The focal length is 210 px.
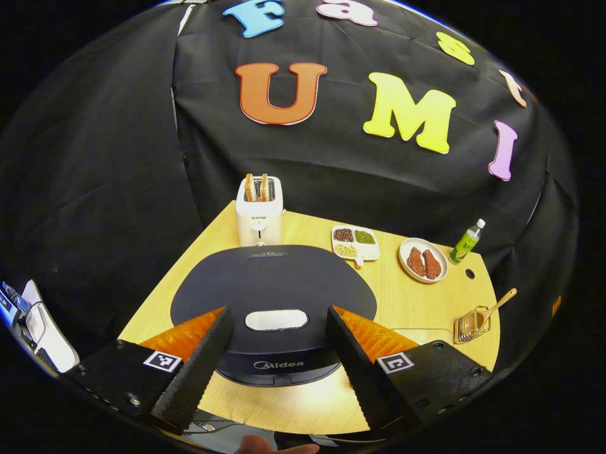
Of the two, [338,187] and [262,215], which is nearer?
[262,215]

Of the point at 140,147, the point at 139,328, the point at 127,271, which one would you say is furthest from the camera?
the point at 127,271

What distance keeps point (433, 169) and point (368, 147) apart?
26.7 cm

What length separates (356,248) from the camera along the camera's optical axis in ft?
1.838

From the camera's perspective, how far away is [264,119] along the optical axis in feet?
1.960

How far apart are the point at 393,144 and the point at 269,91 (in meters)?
0.465

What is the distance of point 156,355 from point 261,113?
741 millimetres

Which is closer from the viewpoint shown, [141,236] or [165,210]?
[141,236]

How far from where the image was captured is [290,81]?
1.636ft

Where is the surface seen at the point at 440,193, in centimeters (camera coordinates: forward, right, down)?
(63.3, 53.3, -14.8)

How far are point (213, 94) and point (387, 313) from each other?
939 mm

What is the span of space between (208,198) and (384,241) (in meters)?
0.755

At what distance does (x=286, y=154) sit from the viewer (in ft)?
2.185

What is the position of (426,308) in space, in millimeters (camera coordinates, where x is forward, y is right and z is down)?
(404, 320, 232)

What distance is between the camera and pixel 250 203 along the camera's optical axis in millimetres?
457

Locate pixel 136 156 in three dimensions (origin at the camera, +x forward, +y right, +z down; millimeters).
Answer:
(481, -574, -290)

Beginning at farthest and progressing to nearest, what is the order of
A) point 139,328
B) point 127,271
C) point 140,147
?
point 127,271, point 140,147, point 139,328

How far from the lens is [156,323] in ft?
0.978

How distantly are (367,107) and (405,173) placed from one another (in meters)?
0.293

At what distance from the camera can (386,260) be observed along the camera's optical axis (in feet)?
1.779

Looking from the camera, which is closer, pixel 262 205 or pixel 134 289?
pixel 262 205

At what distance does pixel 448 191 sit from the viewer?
615 millimetres

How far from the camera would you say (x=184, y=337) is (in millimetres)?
86
